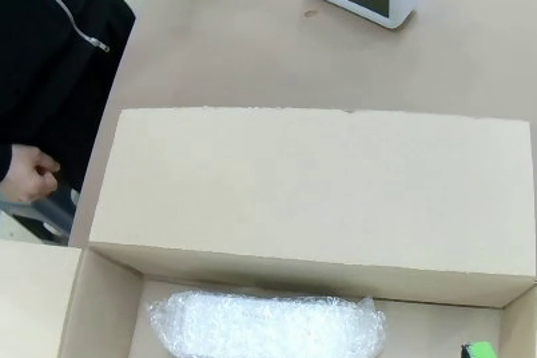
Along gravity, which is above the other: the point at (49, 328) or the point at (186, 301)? point at (49, 328)
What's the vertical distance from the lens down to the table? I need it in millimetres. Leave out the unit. 430
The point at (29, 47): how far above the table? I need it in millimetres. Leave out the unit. 52
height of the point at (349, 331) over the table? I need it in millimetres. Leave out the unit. 84
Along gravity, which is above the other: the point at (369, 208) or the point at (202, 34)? point at (369, 208)
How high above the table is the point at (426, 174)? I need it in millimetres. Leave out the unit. 111
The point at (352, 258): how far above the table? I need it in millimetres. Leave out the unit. 108
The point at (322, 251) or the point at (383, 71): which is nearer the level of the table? point at (383, 71)
